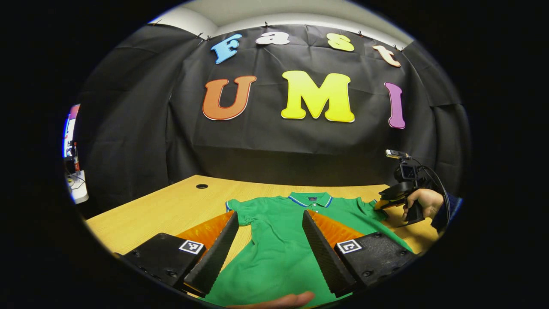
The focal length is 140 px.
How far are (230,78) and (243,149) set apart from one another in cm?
46.5

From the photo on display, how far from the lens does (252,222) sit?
1.005ft

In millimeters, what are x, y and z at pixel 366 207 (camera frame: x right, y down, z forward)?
(324, 190, 364)

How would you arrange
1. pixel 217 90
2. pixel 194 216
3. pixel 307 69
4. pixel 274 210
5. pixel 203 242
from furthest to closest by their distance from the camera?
pixel 217 90, pixel 307 69, pixel 274 210, pixel 194 216, pixel 203 242

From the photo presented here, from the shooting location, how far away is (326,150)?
545mm

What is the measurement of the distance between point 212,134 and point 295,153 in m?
0.410

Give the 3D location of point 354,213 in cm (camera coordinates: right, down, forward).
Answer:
(24.2, 18.6, 32.7)

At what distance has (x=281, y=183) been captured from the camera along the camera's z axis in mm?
615

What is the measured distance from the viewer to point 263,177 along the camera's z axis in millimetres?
619

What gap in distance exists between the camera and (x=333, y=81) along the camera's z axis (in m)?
0.512

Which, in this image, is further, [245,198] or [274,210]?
[245,198]

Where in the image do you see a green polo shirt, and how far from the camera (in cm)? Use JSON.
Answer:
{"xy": [283, 244], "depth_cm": 22.9}

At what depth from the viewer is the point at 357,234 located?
0.080 metres

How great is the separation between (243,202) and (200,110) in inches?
22.80

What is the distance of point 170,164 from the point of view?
0.652 meters

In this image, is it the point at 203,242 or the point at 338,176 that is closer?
the point at 203,242

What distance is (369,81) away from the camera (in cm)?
47.4

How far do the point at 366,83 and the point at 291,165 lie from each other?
0.634 metres
